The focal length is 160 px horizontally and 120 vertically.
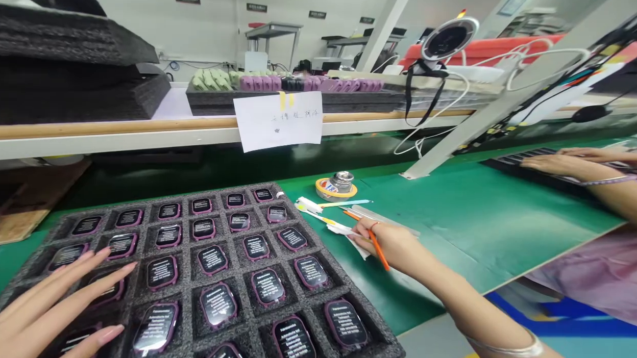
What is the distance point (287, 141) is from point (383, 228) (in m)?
0.246

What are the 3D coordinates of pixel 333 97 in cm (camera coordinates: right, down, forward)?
(2.0, -17.1, 28.6)

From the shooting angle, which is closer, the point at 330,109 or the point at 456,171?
the point at 330,109

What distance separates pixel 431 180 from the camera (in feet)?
2.175

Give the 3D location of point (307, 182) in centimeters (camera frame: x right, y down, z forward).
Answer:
(-3.6, 1.4, 53.9)

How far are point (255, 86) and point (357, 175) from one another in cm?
47.2

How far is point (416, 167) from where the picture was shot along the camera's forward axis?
2.106 ft

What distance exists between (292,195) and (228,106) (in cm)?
30.9

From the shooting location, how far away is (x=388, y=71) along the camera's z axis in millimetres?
661

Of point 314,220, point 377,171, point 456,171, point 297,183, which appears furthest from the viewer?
point 456,171

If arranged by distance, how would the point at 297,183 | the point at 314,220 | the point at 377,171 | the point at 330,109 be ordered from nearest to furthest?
the point at 330,109 → the point at 314,220 → the point at 297,183 → the point at 377,171

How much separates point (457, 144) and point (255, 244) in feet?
1.996

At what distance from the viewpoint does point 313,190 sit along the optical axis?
18.93 inches

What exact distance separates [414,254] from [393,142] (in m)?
1.198

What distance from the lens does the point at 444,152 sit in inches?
23.67

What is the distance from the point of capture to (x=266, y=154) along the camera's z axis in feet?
2.315

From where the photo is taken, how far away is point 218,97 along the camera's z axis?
0.619 feet

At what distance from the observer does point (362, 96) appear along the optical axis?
1.034ft

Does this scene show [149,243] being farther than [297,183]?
No

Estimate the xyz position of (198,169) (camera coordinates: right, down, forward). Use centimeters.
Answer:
(-46.4, -5.0, 54.0)

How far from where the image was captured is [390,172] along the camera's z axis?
68.0 cm

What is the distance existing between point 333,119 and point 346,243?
1.013ft
